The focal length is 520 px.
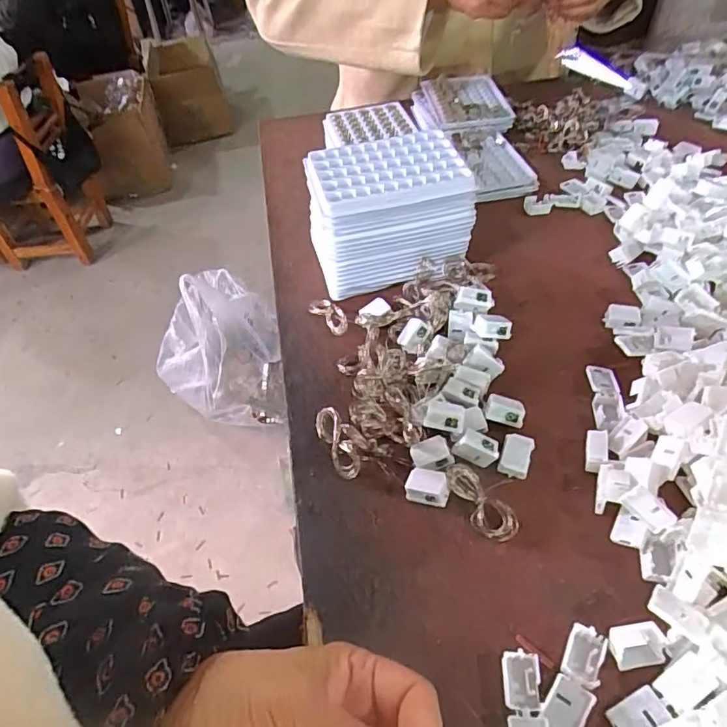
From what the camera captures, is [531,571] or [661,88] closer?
[531,571]

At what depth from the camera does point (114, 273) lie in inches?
65.07

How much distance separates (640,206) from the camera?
0.496 metres

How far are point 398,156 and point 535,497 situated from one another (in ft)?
0.965

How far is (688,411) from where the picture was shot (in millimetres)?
333

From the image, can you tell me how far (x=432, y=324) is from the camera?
419 mm

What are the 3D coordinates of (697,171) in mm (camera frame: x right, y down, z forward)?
(354, -204, 549)

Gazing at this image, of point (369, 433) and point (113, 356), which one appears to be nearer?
point (369, 433)

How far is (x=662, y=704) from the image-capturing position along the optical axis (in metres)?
0.259

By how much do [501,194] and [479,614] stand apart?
16.46 inches

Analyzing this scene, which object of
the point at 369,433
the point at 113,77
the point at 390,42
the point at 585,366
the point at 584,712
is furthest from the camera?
the point at 113,77

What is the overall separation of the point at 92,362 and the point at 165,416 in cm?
32.1

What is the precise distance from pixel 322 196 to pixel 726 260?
33.1 centimetres

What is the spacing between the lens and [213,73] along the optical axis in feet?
6.818

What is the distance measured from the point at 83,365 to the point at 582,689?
1.483 metres

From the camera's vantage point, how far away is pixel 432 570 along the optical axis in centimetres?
31.6

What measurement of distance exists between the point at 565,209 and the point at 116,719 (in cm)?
55.1

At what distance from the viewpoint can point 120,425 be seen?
1.281m

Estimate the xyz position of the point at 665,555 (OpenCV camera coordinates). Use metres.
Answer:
(0.183, 0.116, 0.314)

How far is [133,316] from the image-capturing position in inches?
60.44

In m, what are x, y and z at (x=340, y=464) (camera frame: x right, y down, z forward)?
(-0.016, 0.071, 0.361)

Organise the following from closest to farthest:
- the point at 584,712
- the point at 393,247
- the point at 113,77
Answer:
1. the point at 584,712
2. the point at 393,247
3. the point at 113,77

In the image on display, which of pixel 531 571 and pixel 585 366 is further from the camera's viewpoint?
pixel 585 366
